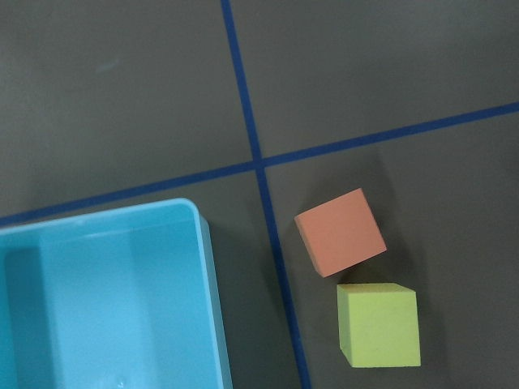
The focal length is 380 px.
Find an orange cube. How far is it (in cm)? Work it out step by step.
Location: (339, 231)
Edge pixels: (307, 247), (374, 219)
Size in pixels = √((374 - 307)² + (247 - 219)²) = 73 px
Physical size ≈ 6.7 cm
Distance = focal length × physical size / size in pixels = 380 × 6.7 / 73 = 34.9 cm
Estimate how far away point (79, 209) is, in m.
0.41
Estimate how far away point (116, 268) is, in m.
0.40
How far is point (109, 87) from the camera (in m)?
0.42
